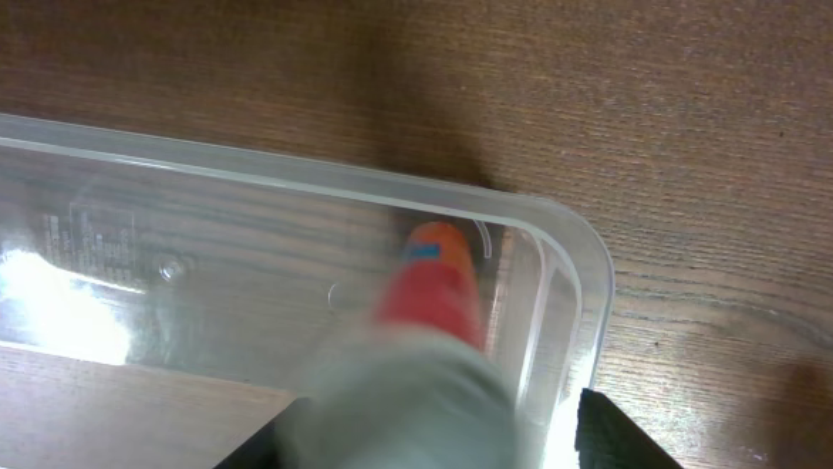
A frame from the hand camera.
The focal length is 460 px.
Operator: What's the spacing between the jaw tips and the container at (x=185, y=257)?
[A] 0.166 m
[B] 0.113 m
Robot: [A] 0.166 m
